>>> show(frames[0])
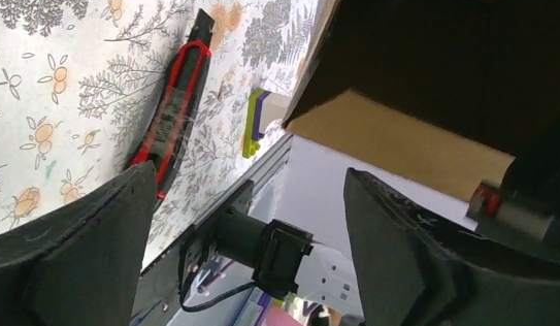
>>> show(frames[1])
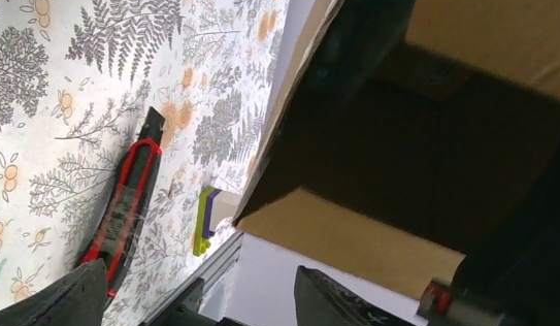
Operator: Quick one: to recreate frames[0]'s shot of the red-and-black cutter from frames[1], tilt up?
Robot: no
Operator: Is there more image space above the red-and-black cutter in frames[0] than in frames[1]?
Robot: no
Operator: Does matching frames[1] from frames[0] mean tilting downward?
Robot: no
